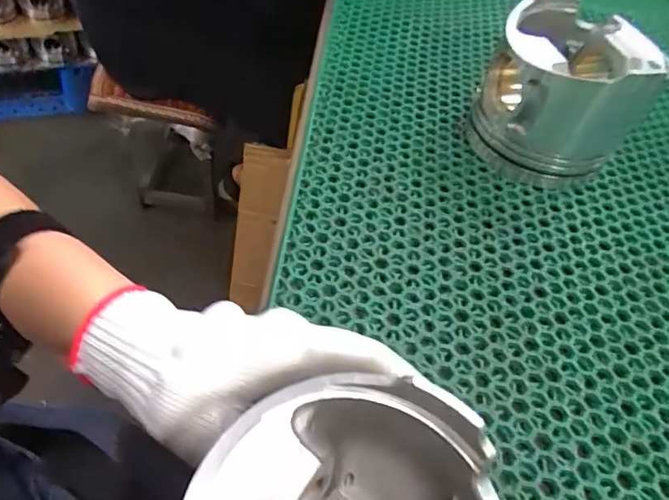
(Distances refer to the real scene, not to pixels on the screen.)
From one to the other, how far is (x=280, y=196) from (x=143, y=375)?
2.250ft

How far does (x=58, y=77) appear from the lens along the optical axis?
1.243 metres

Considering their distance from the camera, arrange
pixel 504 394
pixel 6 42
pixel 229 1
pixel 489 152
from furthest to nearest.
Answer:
pixel 6 42
pixel 229 1
pixel 489 152
pixel 504 394

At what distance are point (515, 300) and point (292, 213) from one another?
15.8 cm

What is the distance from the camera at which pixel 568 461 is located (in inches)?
10.83

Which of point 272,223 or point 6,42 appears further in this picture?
point 6,42

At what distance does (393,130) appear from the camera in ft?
1.431

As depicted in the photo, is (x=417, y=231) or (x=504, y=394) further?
(x=417, y=231)

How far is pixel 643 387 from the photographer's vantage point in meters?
0.311

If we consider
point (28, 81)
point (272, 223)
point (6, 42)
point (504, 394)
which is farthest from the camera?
point (28, 81)

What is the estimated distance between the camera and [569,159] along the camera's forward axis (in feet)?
1.299

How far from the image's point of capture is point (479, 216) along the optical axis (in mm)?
381

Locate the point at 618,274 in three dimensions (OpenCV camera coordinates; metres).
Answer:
(0.192, 0.017, 0.364)

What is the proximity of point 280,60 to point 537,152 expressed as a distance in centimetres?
49.8

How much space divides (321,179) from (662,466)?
0.268 metres

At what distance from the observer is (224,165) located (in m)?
1.163

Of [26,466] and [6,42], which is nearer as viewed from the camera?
[26,466]

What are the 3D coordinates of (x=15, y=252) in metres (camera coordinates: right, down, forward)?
(-0.163, 0.001, 0.245)

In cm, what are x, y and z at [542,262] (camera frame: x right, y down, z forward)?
(14.1, 0.9, 36.2)

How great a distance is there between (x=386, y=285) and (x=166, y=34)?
65.5 cm

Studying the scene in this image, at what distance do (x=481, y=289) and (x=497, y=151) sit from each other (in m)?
0.131

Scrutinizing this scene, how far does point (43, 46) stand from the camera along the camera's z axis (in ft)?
3.795

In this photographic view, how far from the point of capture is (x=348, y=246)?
347 mm
